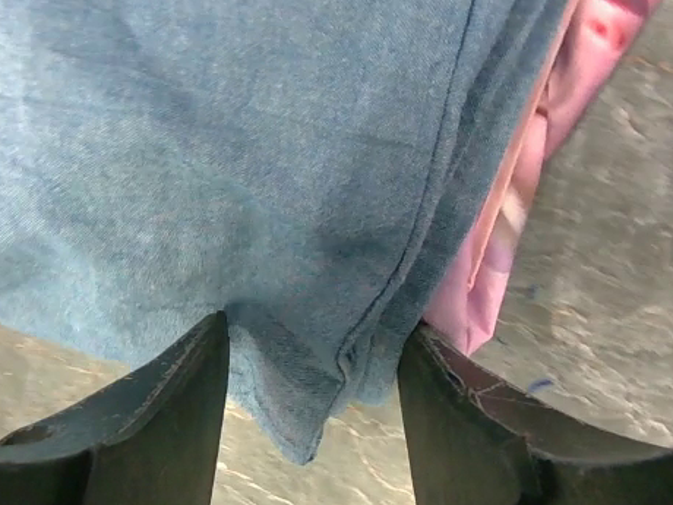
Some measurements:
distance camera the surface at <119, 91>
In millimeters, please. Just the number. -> 122
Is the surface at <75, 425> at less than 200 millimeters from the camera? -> yes
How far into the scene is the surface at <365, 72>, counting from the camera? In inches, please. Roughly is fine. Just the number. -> 4
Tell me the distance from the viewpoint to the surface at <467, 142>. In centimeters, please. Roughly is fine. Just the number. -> 12
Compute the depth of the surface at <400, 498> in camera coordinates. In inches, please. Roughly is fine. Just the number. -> 7
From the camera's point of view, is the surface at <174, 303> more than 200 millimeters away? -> no
